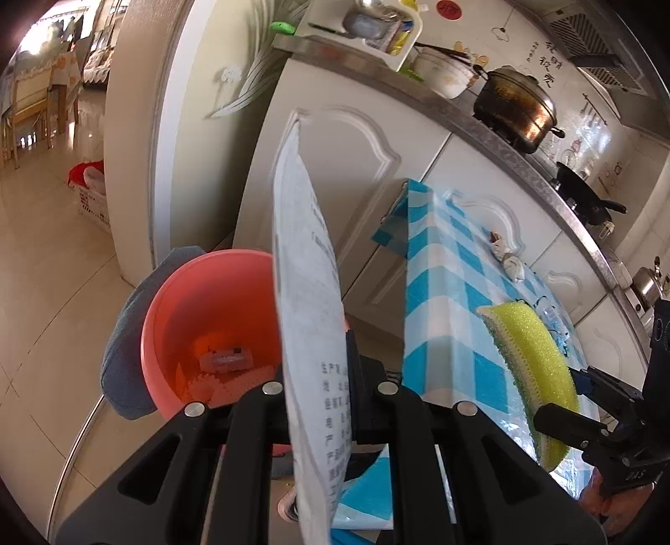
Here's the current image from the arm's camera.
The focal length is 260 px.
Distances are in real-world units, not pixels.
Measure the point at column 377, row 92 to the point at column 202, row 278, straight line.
Around 0.488 meters
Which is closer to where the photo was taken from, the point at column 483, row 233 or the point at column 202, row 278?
The point at column 202, row 278
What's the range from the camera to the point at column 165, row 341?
Around 0.229 meters
